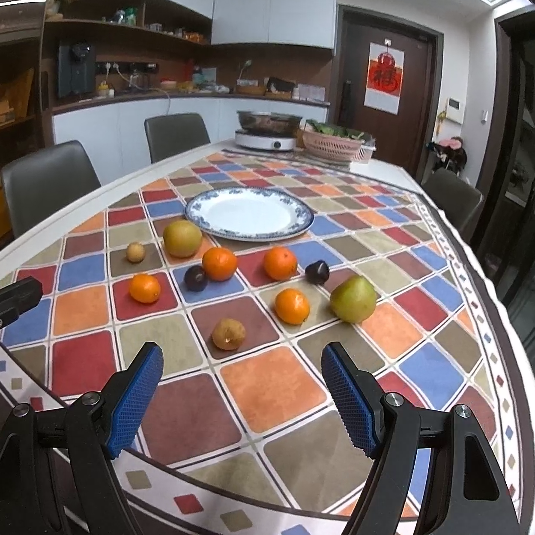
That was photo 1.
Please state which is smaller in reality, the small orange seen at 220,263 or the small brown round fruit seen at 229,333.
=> The small brown round fruit
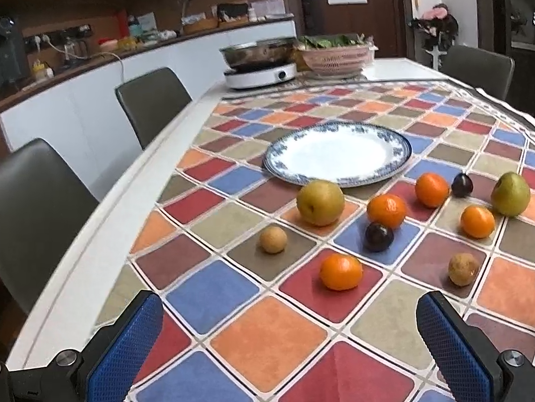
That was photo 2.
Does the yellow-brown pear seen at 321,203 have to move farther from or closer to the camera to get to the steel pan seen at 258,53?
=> Farther
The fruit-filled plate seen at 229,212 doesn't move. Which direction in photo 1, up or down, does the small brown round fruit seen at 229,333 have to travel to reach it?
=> Up
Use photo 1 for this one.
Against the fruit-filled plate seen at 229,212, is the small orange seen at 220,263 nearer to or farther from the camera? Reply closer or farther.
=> Closer
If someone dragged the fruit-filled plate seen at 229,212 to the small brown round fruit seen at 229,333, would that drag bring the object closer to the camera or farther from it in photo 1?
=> Closer
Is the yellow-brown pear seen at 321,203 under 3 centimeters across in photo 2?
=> No
